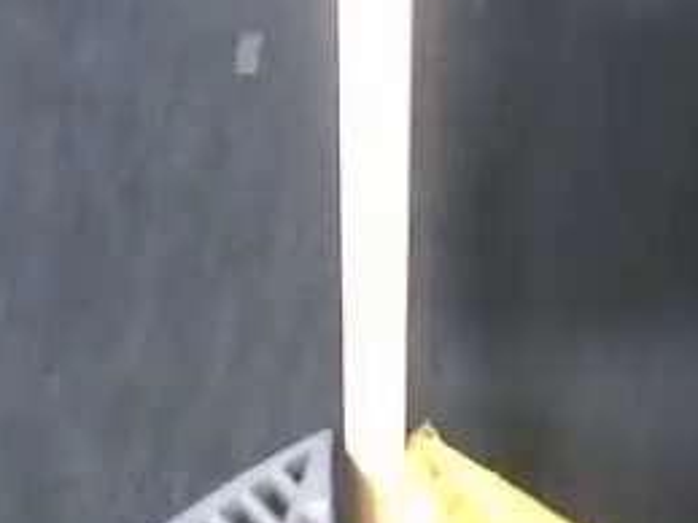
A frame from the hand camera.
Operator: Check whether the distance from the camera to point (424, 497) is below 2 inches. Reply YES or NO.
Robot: NO
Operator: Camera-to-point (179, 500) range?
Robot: About 6.1 inches
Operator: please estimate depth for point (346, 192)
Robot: About 5.3 inches
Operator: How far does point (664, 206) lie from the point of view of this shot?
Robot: About 5.2 inches
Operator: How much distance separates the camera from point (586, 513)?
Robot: About 5.9 inches
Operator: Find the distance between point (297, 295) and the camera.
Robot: About 5.6 inches
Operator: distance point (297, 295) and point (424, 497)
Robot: About 1.2 inches
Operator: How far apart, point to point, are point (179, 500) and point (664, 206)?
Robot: About 2.8 inches
